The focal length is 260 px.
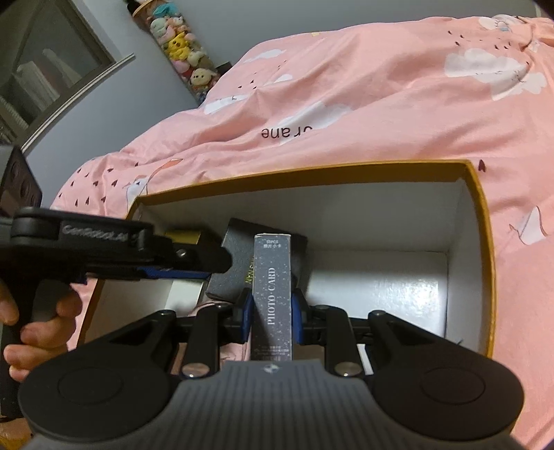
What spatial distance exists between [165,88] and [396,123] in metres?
1.860

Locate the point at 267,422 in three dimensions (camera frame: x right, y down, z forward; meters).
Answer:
(-0.001, 0.035, 0.039)

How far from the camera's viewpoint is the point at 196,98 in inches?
71.84

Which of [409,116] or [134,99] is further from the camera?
[134,99]

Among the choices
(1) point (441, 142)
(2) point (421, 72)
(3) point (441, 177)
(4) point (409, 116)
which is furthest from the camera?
(2) point (421, 72)

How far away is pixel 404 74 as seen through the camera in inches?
12.05

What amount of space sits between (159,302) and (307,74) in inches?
15.97

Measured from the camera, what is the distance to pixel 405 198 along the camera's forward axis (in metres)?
0.148

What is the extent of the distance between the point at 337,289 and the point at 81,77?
188.7cm

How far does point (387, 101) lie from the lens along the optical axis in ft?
0.932

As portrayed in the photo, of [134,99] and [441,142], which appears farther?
[134,99]

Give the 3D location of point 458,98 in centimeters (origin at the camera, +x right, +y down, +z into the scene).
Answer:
(25.6, -18.6, 25.2)

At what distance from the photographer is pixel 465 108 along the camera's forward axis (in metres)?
0.242

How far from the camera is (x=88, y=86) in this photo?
103.6 centimetres

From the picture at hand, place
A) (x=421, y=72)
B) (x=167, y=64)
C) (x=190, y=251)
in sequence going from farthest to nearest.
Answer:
1. (x=167, y=64)
2. (x=421, y=72)
3. (x=190, y=251)

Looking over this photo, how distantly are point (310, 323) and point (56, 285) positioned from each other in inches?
5.84

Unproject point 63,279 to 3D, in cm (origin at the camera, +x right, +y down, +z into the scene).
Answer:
(-13.1, 2.9, 12.0)

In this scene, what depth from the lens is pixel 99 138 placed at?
116.8cm

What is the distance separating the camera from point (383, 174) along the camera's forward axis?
0.449 ft

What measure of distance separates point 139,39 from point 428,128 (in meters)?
2.013

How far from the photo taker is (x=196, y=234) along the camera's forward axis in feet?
0.847

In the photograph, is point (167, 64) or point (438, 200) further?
point (167, 64)

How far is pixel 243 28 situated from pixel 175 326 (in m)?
1.968
